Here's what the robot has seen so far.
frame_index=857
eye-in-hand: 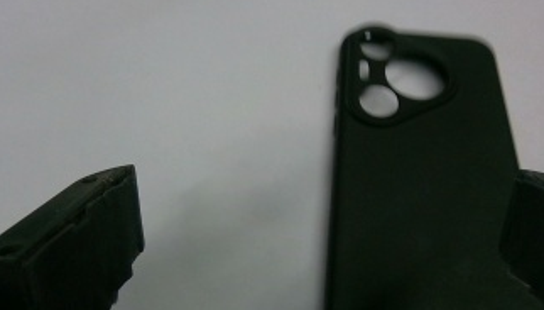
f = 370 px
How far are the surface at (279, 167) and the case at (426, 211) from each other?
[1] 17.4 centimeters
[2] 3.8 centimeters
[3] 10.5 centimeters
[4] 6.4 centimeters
[4]
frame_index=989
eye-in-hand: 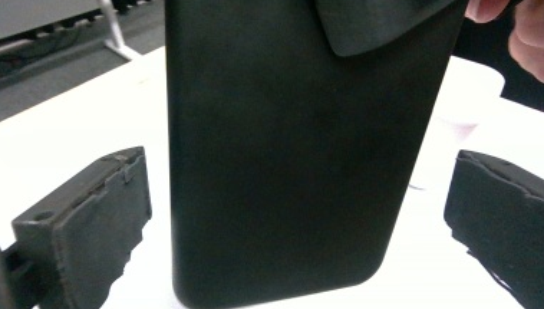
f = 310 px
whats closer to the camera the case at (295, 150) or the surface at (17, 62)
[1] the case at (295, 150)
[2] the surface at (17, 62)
[1]
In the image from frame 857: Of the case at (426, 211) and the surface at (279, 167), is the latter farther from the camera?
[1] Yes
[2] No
[1]
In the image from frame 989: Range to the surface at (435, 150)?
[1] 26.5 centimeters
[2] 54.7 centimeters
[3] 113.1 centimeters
[1]
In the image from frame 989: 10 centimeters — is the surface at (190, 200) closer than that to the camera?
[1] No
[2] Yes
[2]
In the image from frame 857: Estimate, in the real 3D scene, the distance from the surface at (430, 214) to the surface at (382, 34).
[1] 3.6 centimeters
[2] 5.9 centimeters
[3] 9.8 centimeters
[3]
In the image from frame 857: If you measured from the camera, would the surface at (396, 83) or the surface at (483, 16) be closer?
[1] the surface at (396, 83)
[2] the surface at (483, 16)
[1]
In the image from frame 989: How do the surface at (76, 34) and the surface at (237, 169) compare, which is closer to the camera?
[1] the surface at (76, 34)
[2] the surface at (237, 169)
[2]
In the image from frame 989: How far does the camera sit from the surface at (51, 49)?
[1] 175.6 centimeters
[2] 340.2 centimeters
[1]
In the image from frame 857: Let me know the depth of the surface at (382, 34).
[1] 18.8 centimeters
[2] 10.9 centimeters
[1]
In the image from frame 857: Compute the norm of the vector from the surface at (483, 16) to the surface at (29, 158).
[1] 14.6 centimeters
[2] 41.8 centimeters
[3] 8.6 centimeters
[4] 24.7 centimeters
[4]
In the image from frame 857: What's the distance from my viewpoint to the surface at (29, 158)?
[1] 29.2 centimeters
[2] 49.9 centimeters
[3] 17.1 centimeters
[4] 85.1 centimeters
[3]
